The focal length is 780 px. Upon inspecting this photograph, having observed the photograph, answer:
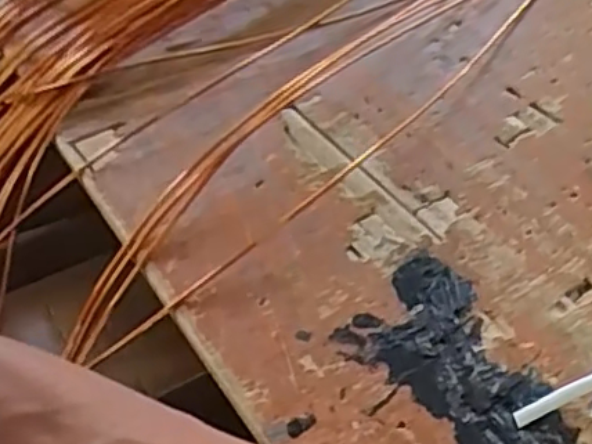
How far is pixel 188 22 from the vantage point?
0.737 metres

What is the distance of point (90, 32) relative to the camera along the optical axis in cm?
73.5

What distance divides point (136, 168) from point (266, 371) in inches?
8.73

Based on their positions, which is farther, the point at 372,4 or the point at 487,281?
the point at 372,4

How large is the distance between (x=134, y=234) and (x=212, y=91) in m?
0.163

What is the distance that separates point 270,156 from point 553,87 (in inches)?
10.00

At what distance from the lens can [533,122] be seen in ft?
2.036

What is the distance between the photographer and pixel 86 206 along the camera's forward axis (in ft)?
3.106

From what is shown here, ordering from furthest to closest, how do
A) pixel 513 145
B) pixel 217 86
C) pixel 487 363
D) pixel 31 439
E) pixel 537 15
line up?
pixel 537 15 → pixel 217 86 → pixel 513 145 → pixel 487 363 → pixel 31 439

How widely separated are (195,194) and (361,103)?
162 millimetres

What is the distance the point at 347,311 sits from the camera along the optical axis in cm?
48.3

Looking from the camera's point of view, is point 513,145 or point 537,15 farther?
point 537,15

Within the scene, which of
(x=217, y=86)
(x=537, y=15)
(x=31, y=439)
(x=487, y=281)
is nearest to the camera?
(x=31, y=439)

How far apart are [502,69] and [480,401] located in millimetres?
355

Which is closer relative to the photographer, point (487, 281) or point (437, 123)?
point (487, 281)

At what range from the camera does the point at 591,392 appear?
0.415 metres

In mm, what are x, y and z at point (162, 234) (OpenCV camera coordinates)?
(-89, 9, 547)

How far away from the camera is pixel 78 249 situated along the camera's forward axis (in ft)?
3.229

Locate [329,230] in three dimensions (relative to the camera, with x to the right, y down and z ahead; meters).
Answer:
(0.024, 0.006, 0.538)

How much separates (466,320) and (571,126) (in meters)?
0.232

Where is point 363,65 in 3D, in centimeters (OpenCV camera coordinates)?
(5.8, -13.2, 66.8)

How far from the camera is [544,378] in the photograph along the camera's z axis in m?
0.432

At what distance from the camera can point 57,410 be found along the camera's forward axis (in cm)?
26.5
